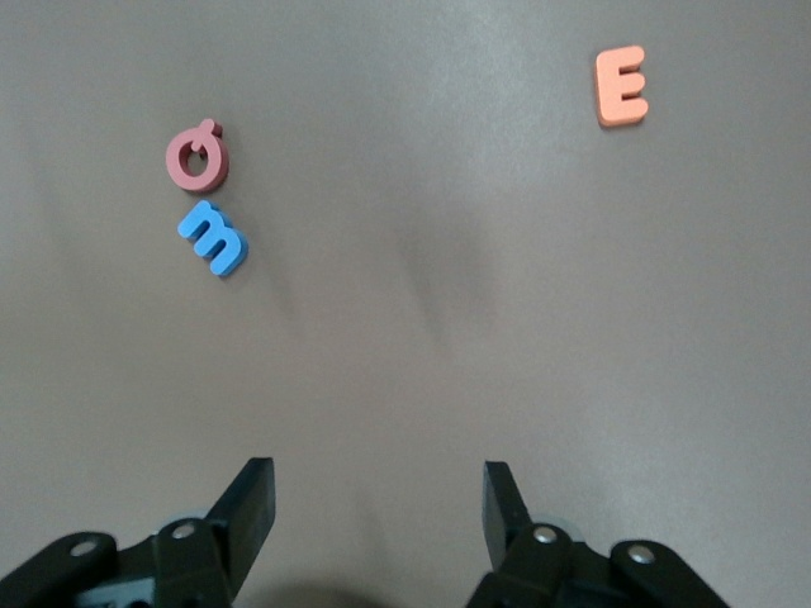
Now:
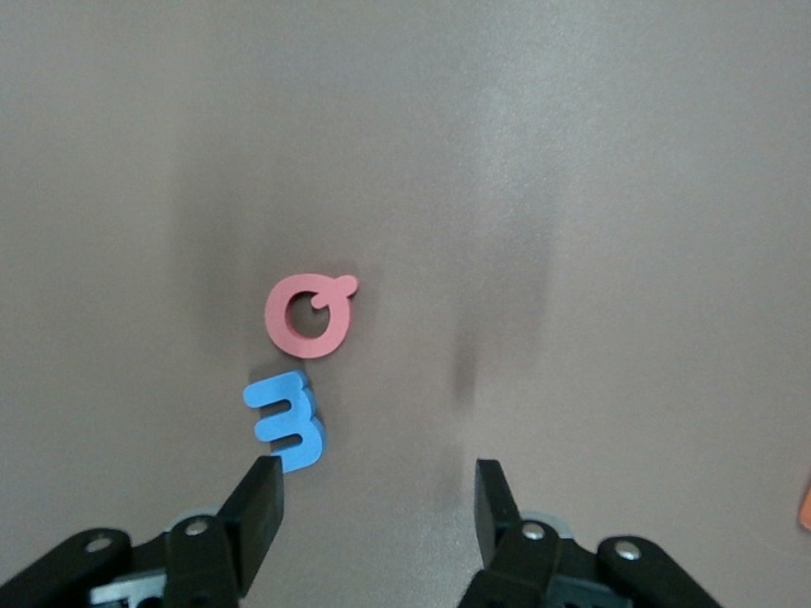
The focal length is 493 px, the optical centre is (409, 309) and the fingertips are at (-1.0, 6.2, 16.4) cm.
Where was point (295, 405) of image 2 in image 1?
[212, 221]
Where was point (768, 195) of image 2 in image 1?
out of view
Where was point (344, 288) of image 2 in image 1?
[206, 129]
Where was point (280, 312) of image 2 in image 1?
[176, 163]
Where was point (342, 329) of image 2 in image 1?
[218, 159]
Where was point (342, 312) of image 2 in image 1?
[214, 146]
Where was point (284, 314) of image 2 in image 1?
[179, 164]
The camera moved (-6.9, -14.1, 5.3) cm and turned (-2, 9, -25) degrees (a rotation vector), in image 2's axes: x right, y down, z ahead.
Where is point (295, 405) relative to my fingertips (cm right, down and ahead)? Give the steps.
In image 1: (212, 221)
Lens distortion: small
Corrected for the turn = (212, 221) rotated by (2, -9, 25) degrees = (182, 98)
Parallax in y = 98 - 405 = -307 px
Pixels from centre = 98 - 309 = -211 px
Depth = (focal length * move down - pixels from centre * move ahead) / parallax = (493 * (-14.1) - (-211) * 5.3) / (-307) = (-6951.3 - (-1118.3)) / (-307) = -5833 / (-307) = 19.0 cm
Right of the camera = (x - centre x) * depth / focal length = (295 - 409) * 19.0 / 493 = -4.4 cm
Down from the camera = (y - centre y) * depth / focal length = (405 - 309) * 19.0 / 493 = 3.7 cm
Offset = (right, down, depth) - fingertips = (-4.4, 3.7, 19.0) - (-1.0, 6.2, 16.4) = (-3.4, -2.5, 2.6) cm
Between the fingers? no
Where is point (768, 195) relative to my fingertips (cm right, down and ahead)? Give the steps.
In image 1: out of view, so can't triangulate
Depth by eye: about 18.5 cm
Right of the camera: about 13.7 cm
Down from the camera: about -4.3 cm
Offset = (right, down, depth) - fingertips = (13.7, -4.3, 18.5) - (-1.0, 6.2, 16.4) = (14.7, -10.5, 2.1) cm
Between the fingers? no
